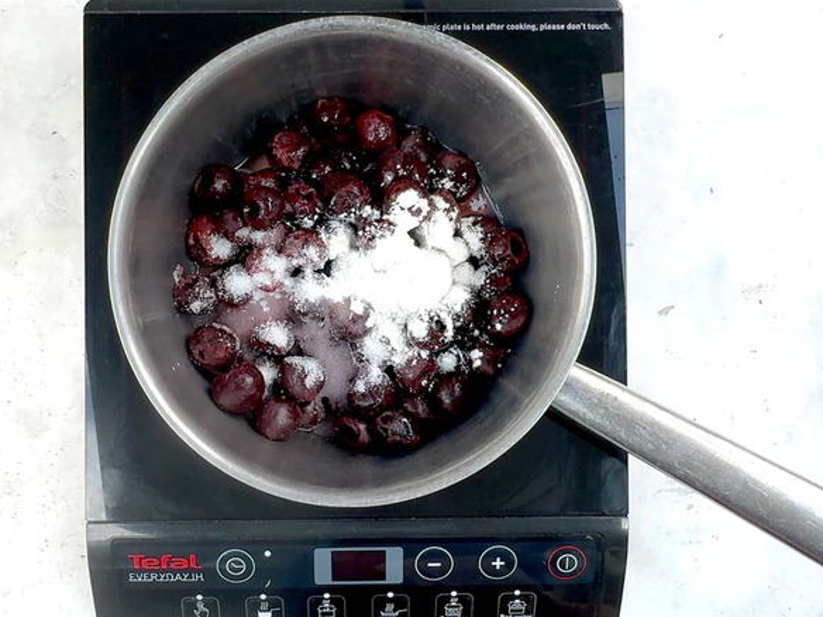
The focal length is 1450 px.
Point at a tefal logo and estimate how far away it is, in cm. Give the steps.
Position in the image: (165, 562)
Endpoints: (127, 557), (202, 566)
Size in pixels = √((202 − 127)² + (566 − 557)²) = 76 px
Real size ≈ 3.8 cm
Depth = focal length × real size / size in pixels = 1450 × 3.8 / 76 = 72.5 cm
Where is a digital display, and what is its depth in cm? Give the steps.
Position in the image: (358, 565)
Endpoints: (314, 566), (402, 564)
Size in pixels = √((402 − 314)² + (566 − 564)²) = 88 px
Real size ≈ 4.4 cm
Depth = focal length × real size / size in pixels = 1450 × 4.4 / 88 = 72.5 cm
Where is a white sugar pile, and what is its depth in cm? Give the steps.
Position in the image: (398, 276)
Endpoints: (309, 304), (455, 233)
Size in pixels = √((455 − 309)² + (304 − 233)²) = 162 px
Real size ≈ 7.6 cm
Depth = focal length × real size / size in pixels = 1450 × 7.6 / 162 = 68.0 cm
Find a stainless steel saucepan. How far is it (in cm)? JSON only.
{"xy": [548, 282], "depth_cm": 66.8}
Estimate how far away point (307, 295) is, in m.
0.679
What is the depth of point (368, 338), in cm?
67.9
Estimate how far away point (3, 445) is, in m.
0.778
